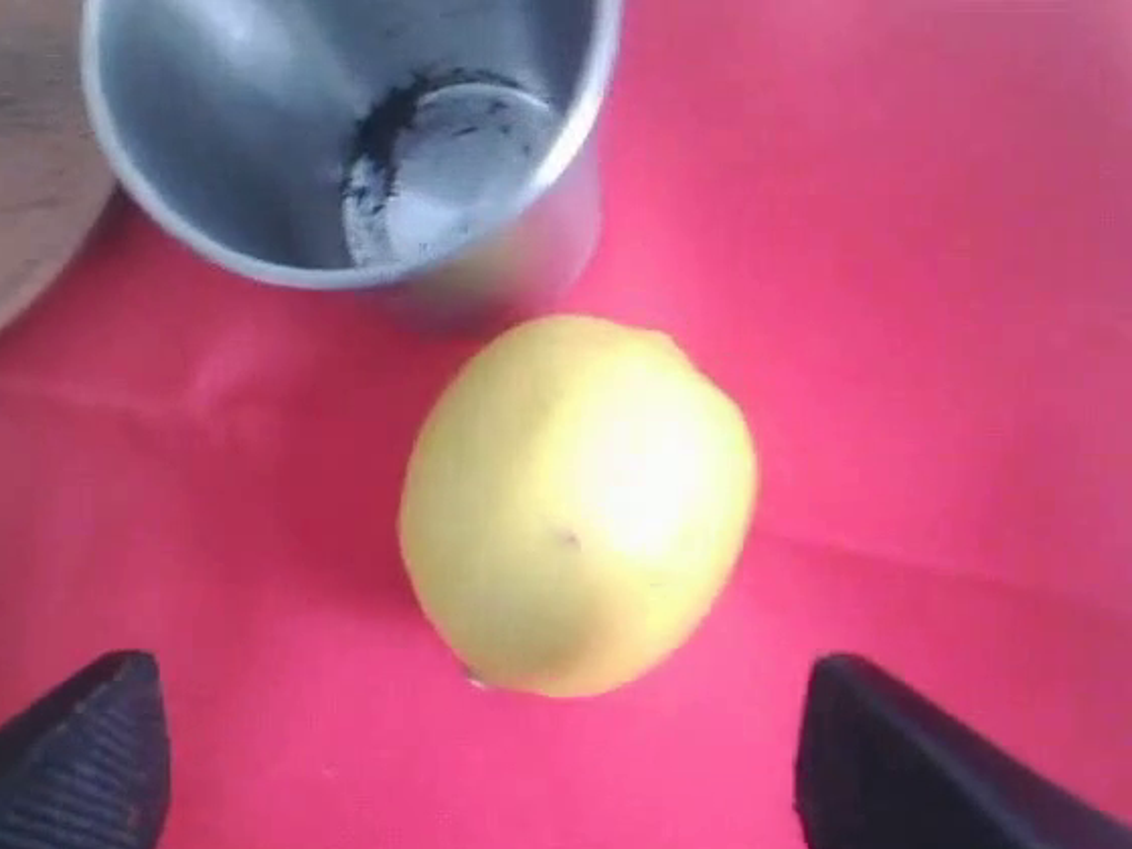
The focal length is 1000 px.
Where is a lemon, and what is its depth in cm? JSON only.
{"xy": [576, 497], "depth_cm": 14.7}
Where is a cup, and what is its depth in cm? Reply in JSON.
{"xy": [365, 122], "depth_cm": 21.7}
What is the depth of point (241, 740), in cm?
20.8
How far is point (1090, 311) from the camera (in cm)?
18.1
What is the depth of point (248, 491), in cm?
21.4
